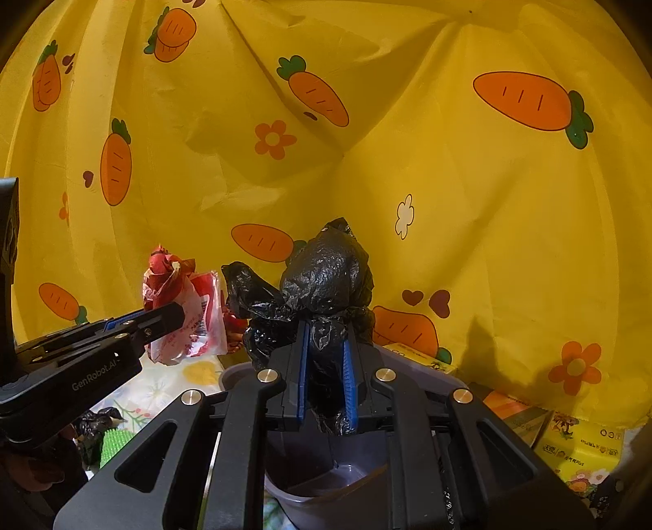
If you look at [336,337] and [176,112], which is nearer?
[336,337]

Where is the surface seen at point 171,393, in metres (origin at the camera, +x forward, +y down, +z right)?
(0.318, 0.207, -0.249)

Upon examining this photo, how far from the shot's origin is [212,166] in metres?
0.468

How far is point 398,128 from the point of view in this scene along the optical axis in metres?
0.364

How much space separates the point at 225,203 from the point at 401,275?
37.7 cm

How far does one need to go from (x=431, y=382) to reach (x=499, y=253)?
0.188 metres

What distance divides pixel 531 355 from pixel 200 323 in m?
0.385

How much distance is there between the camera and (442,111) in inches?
11.09

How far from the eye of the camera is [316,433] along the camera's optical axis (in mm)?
371

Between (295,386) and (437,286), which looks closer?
(295,386)

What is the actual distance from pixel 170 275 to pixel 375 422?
149mm

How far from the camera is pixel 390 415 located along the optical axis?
6.1cm

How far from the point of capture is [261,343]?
12.3 centimetres

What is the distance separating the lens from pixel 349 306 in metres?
0.116

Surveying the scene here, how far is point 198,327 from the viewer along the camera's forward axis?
0.160 metres

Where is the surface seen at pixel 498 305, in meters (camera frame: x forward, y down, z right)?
(0.286, 0.053, 0.243)

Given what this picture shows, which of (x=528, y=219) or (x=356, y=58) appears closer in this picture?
(x=528, y=219)
